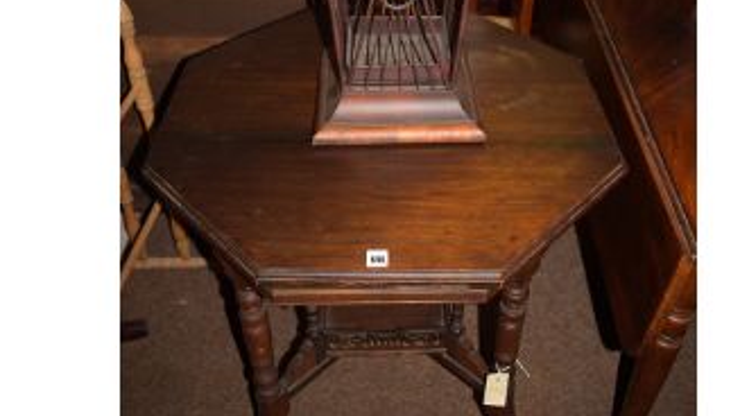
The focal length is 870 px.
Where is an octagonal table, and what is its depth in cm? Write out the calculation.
Position in the image: (379, 211)
Opposite edges: (148, 179), (582, 211)
Apparent size = √((582 − 148)² + (211 − 179)²) = 435 px
True size ≈ 66.1 cm
Distance from the camera = focal length × true size ÷ apparent size = 870 × 66.1 ÷ 435 = 132.2 cm
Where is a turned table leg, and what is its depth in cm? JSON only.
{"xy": [263, 383], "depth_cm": 148.2}
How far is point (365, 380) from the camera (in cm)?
186.9
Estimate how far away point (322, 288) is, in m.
1.202
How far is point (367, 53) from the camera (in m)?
1.417
